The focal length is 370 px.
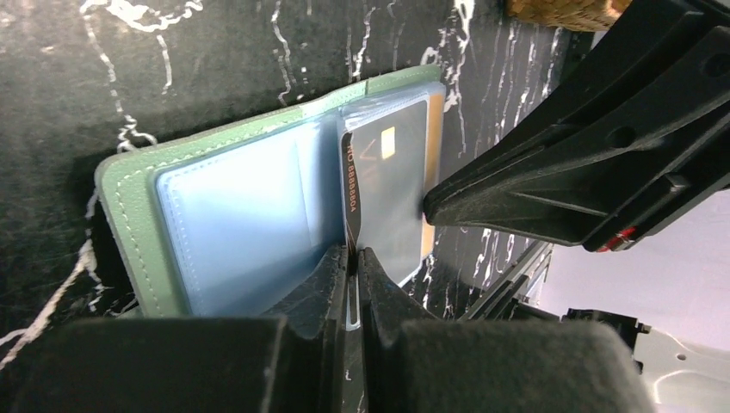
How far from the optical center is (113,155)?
8.6 centimetres

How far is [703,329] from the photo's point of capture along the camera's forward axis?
23.30 inches

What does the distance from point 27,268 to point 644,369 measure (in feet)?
1.566

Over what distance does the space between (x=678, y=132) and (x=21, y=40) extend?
0.198 m

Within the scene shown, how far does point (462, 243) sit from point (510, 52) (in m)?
0.155

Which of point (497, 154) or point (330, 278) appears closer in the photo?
point (330, 278)

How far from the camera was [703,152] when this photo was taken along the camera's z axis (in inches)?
5.88

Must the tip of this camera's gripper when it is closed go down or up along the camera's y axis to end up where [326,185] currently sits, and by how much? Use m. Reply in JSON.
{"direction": "up", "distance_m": 0.026}

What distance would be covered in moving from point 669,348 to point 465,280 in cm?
23.2

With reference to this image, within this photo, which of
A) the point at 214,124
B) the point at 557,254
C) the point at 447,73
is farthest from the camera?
the point at 557,254

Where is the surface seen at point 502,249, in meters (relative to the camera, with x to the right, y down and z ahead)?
(0.161, 0.044, 0.415)

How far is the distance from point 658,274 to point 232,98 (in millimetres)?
753

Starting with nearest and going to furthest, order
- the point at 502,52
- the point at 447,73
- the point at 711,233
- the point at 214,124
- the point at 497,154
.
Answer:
1. the point at 214,124
2. the point at 497,154
3. the point at 447,73
4. the point at 502,52
5. the point at 711,233

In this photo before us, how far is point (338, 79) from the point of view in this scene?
0.141 metres

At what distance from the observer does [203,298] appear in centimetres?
10.1

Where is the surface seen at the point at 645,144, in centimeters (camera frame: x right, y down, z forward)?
(10.7, -2.5, 13.8)

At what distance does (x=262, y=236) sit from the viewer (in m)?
0.113

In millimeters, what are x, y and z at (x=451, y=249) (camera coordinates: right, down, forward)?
(71, 30, 283)

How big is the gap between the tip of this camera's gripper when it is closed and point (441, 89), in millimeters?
83

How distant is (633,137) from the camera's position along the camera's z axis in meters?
0.137

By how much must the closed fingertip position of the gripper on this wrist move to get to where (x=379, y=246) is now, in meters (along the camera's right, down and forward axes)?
(0.011, -0.002, 0.009)

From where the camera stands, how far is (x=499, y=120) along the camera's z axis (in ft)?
0.998

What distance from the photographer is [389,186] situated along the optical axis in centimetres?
15.2

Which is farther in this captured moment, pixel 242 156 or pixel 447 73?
pixel 447 73

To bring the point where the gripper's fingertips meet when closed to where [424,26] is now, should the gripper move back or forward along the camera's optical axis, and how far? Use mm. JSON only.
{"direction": "forward", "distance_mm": 31}

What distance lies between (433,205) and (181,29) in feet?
0.392

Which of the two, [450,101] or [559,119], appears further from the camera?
[450,101]
